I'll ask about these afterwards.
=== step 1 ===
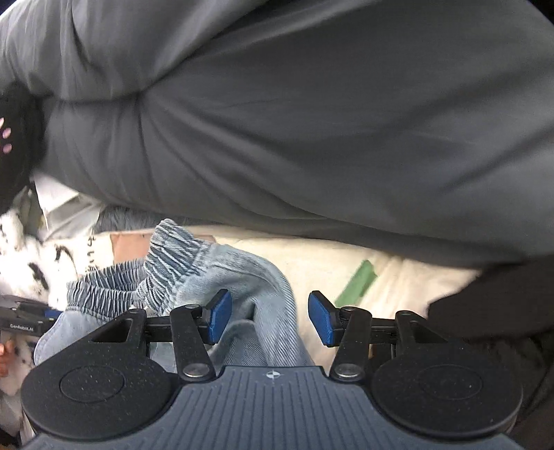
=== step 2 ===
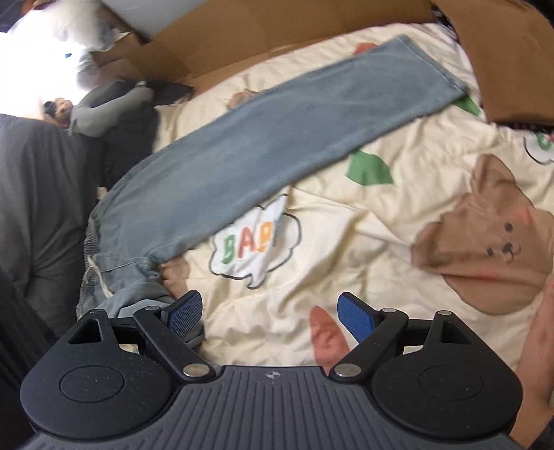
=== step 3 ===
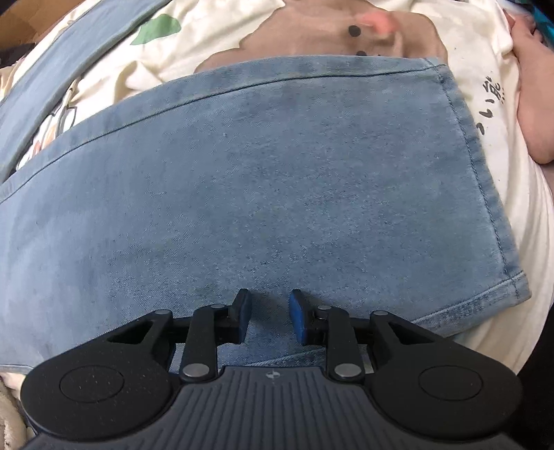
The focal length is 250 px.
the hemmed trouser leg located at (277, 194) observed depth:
15.6 cm
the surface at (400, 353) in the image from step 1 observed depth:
6.1 cm
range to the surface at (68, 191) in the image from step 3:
17.8 cm
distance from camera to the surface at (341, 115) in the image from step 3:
15.0 cm
